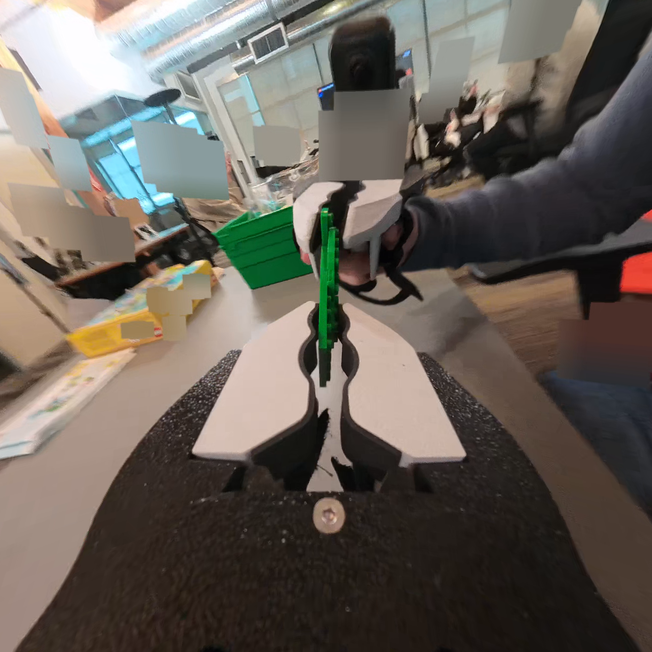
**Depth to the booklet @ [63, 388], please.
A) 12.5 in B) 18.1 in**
B

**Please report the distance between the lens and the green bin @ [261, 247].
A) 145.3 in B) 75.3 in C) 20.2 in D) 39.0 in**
C

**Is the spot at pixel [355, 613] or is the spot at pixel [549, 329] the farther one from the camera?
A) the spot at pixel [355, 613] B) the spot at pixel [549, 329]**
B

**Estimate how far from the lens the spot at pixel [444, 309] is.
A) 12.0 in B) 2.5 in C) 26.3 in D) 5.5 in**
A

